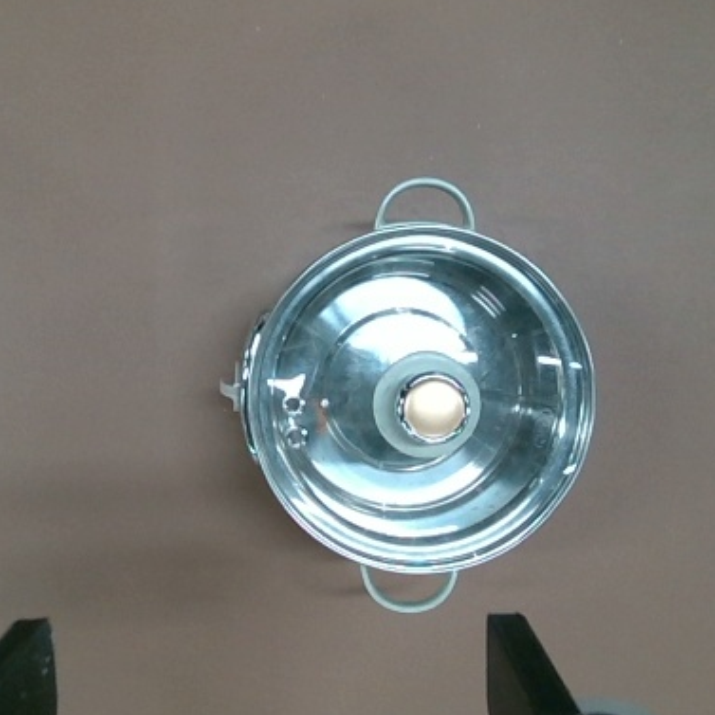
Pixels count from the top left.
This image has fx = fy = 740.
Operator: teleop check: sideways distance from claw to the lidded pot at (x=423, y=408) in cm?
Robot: Maybe 7.8 cm right.
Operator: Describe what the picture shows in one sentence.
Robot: A round pot with a clear lid and two looped side handles sits on a plain brown surface, seen from above, with dark gripper fingers at the bottom edge.
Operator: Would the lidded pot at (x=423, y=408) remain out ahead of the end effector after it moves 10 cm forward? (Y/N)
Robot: Y
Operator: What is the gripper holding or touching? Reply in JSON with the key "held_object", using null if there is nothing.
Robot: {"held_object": null}
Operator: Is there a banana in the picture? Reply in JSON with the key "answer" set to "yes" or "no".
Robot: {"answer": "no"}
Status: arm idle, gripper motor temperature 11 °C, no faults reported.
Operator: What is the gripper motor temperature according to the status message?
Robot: 11 °C
